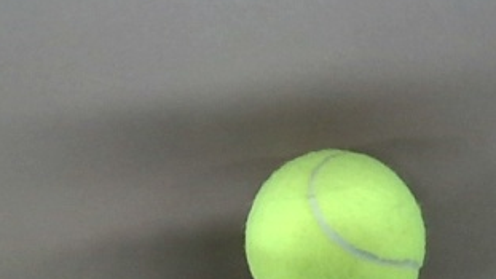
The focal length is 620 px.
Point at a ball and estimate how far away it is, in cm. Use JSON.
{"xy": [335, 239], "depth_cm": 18.3}
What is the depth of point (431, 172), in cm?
24.2
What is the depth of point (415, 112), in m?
0.239
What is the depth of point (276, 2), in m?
0.237
